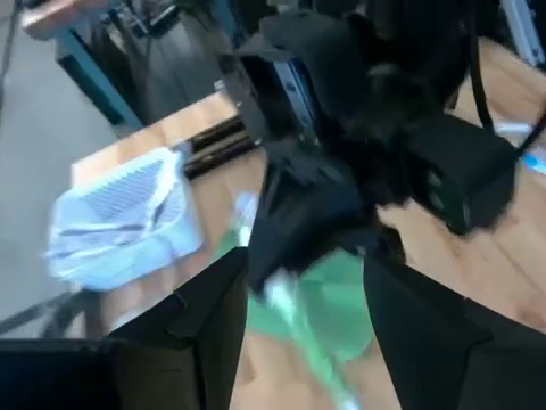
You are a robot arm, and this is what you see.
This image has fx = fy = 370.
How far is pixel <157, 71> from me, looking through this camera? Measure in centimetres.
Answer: Estimated at 214.9 centimetres.
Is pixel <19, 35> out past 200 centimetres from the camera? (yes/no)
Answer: yes
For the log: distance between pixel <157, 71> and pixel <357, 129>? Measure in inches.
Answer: Estimated: 87.1 inches.
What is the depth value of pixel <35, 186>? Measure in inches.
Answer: It's about 82.1 inches away.
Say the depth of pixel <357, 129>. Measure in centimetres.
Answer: Somewhere near 19.2 centimetres.
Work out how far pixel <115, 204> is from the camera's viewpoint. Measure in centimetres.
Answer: Somewhere near 52.9 centimetres.
